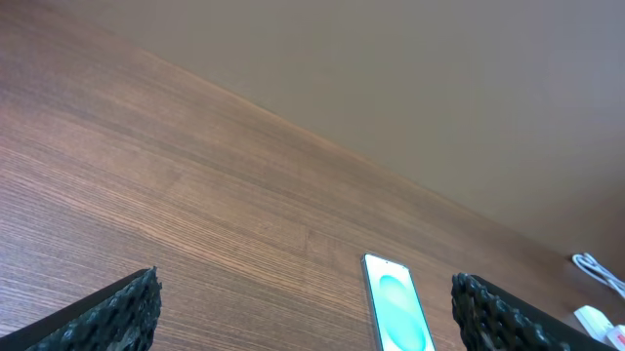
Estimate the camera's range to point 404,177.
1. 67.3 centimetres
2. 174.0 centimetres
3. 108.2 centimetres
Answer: 1. 67.3 centimetres
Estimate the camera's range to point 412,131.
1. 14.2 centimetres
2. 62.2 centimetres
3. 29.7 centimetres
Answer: 2. 62.2 centimetres
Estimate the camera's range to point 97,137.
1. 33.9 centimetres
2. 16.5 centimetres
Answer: 1. 33.9 centimetres
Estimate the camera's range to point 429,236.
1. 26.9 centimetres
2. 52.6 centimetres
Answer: 2. 52.6 centimetres
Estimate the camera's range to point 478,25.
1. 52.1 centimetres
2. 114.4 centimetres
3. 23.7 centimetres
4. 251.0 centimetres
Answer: 1. 52.1 centimetres
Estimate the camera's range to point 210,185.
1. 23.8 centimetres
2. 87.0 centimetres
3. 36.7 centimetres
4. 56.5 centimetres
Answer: 3. 36.7 centimetres
